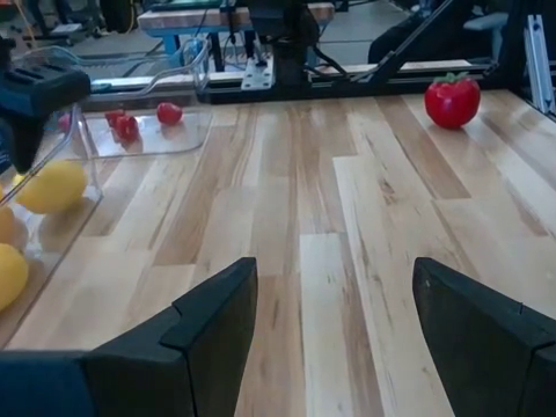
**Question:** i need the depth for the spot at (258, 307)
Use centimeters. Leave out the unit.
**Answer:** 26.9

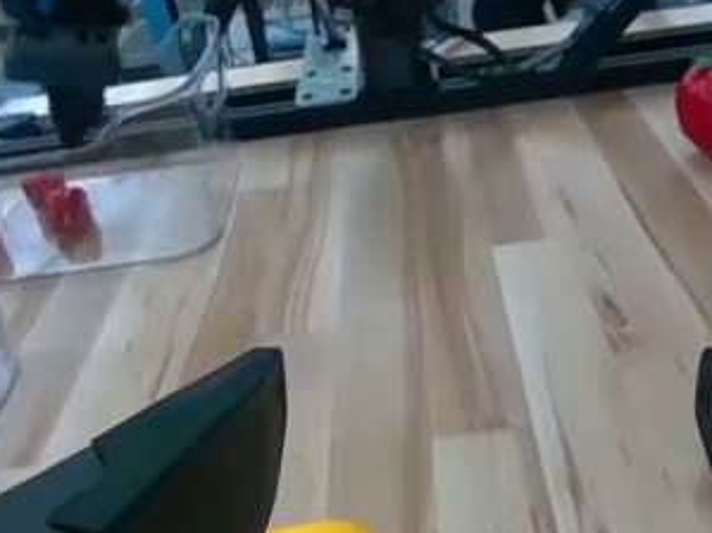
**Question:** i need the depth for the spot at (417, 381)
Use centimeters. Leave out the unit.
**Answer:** 35.0

